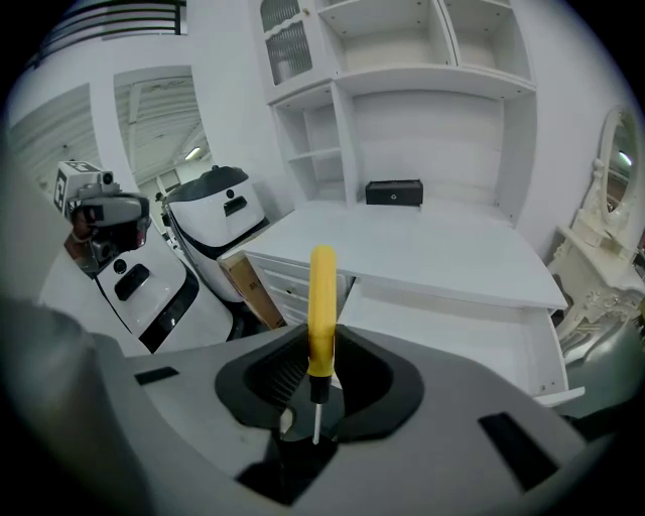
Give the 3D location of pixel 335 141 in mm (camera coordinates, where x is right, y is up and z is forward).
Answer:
(62, 587, 679)

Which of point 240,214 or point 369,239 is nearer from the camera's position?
point 369,239

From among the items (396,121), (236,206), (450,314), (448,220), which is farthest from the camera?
(236,206)

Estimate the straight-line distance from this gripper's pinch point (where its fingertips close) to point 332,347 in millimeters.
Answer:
20

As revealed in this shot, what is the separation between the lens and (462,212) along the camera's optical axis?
0.480 meters

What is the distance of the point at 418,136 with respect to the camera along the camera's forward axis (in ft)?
1.646

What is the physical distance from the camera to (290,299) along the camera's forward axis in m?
0.586

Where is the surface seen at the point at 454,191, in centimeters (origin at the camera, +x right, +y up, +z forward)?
(61.9, 29.9, 55.8)

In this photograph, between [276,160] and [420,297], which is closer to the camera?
[420,297]

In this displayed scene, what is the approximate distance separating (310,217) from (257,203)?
571 mm

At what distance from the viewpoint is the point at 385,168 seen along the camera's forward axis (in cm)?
65.7

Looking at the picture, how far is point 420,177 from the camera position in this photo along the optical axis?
23.78 inches

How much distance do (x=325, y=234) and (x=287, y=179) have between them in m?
0.374

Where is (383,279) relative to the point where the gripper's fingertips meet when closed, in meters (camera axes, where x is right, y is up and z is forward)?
(0.137, 0.000, 0.206)

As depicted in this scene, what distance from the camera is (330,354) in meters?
0.101

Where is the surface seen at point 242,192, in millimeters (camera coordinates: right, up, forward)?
(-506, 389, 850)

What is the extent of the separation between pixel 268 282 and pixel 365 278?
15.94 inches

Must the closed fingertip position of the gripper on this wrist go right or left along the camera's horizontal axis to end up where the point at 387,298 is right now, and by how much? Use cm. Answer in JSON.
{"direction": "right", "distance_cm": 19.0}

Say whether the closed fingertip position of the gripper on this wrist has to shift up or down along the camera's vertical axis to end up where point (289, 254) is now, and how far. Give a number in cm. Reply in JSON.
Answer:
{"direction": "up", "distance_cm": 5.5}

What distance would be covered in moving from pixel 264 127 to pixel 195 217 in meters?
0.723

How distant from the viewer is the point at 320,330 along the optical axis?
0.331 feet

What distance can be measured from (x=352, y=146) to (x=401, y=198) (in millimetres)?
300

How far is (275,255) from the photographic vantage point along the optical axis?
449mm

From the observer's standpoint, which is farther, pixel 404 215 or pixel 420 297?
pixel 404 215

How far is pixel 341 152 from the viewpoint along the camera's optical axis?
50.2cm

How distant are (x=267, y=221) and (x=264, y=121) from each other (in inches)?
27.88

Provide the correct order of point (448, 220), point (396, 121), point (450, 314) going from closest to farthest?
point (450, 314), point (448, 220), point (396, 121)
